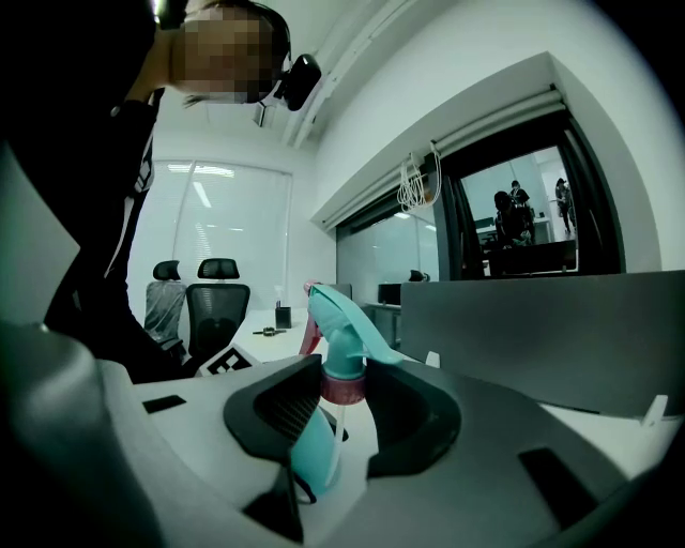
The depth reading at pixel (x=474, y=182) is 78.2 cm.
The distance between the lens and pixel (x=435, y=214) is 76.8 cm.
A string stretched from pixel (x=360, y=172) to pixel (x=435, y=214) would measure 57.8 cm.
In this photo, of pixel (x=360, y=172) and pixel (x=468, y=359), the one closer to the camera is pixel (x=468, y=359).
